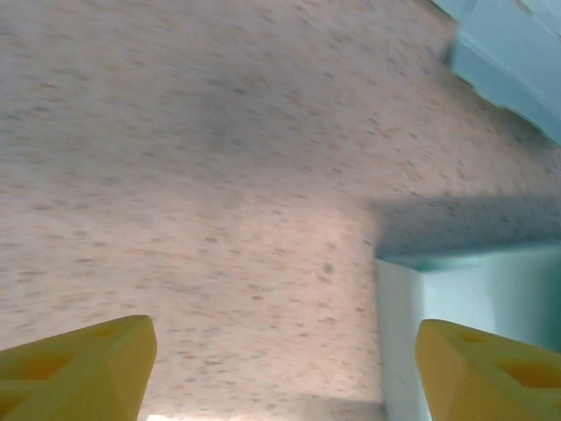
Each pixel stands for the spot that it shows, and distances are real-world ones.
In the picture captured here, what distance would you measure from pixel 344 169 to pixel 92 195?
5.13 inches

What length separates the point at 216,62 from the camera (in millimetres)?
178

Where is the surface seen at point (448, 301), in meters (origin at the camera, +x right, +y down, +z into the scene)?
(0.098, 0.053, 0.197)

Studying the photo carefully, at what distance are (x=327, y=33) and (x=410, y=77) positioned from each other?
0.181ft

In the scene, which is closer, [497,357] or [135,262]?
[497,357]

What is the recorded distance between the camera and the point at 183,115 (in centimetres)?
17.4

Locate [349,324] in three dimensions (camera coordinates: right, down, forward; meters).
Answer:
(0.038, 0.063, 0.187)

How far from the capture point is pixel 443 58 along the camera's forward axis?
205mm

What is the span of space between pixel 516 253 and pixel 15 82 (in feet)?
0.947

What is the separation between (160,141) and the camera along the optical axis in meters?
0.171

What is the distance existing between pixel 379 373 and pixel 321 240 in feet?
0.268

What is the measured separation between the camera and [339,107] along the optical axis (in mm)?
190

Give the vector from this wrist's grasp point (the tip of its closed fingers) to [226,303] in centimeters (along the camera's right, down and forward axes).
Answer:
(-2.9, 1.3, 8.2)

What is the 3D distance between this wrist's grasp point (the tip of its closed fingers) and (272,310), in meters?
0.088

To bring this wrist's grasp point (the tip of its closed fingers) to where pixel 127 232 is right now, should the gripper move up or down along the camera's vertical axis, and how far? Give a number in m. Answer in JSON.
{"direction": "up", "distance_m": 0.023}

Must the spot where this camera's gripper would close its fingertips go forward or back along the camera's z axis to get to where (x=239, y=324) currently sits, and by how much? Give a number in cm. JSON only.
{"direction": "forward", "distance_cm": 8.3}

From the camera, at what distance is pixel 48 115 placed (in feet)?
0.530

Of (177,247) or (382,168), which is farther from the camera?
(382,168)

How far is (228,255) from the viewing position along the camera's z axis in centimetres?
17.6

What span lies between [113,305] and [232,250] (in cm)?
6.3

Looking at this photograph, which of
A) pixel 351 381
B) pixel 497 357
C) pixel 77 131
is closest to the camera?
pixel 497 357

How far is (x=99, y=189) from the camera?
0.165 metres

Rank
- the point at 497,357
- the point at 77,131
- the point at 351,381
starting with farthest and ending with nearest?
the point at 351,381 > the point at 77,131 > the point at 497,357

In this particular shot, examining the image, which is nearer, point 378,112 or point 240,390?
point 240,390

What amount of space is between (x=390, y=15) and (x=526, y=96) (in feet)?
0.326

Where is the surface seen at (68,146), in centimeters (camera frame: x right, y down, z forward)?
(-10.2, -3.1, 16.3)

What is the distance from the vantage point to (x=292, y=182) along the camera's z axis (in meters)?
0.184
